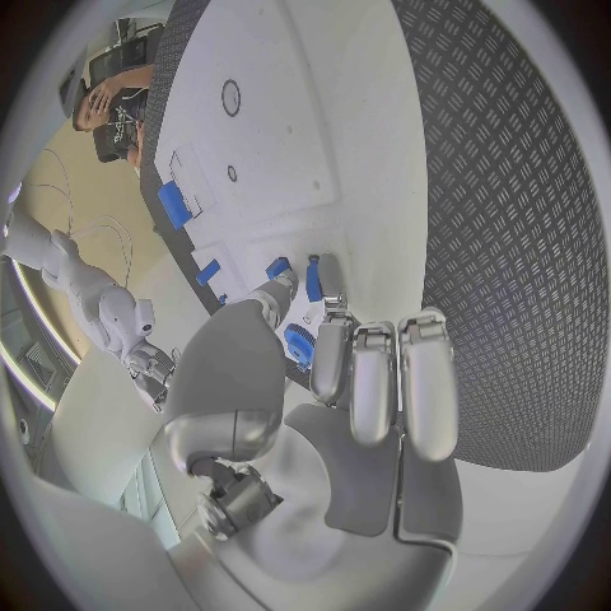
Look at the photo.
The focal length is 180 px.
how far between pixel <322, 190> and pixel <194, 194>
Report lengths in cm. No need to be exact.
15 cm
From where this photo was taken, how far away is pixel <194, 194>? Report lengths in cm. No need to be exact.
15 cm
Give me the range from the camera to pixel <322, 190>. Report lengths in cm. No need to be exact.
10 cm
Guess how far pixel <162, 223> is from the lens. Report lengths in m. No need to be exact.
0.39 m
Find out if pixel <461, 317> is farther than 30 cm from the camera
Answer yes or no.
No
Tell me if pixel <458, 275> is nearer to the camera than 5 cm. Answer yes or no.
No
